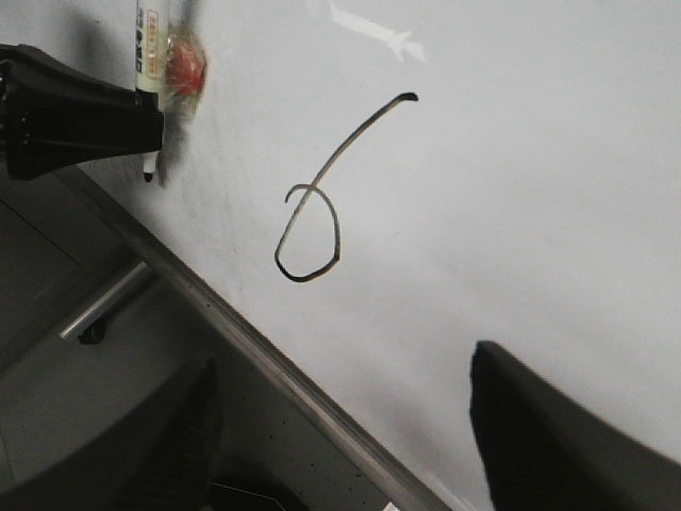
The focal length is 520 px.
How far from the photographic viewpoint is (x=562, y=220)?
7.14 inches

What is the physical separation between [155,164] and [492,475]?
28.9 cm

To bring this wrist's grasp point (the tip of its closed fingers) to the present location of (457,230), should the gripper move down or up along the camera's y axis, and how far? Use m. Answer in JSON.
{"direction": "up", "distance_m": 0.037}

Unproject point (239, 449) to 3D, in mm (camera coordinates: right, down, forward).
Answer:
(-225, 441, 1126)

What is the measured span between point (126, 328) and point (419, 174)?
132.2cm

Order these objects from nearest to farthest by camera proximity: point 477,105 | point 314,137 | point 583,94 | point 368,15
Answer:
point 583,94 → point 477,105 → point 368,15 → point 314,137

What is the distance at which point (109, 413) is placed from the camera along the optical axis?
1276 mm

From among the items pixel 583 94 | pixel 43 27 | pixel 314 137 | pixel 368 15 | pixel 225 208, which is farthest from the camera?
pixel 43 27

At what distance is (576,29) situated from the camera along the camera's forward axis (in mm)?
169

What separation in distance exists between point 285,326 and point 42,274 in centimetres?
120.8

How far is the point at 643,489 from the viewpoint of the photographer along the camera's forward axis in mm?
63

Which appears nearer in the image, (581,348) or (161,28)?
(581,348)

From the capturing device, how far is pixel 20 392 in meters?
1.346

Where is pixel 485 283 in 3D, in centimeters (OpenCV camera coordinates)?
(5.5, 1.5, 20.4)

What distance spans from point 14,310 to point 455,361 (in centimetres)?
136.2

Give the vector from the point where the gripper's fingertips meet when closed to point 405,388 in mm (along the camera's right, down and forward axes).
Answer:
(27, 34, 121)

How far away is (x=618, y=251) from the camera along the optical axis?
0.566 ft

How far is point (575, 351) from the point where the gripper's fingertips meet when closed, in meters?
0.108

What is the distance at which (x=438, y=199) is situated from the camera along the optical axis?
21.0 centimetres

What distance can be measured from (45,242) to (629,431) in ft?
4.318

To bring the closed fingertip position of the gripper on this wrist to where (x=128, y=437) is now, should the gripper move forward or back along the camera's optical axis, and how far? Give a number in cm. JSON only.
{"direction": "back", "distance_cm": 3.9}

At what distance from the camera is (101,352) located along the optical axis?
4.434 feet

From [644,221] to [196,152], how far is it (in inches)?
9.16

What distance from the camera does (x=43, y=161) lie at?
9.89 inches

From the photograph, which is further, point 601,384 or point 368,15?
point 368,15

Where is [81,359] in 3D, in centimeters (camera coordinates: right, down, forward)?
(-67.9, 29.6, 135.5)
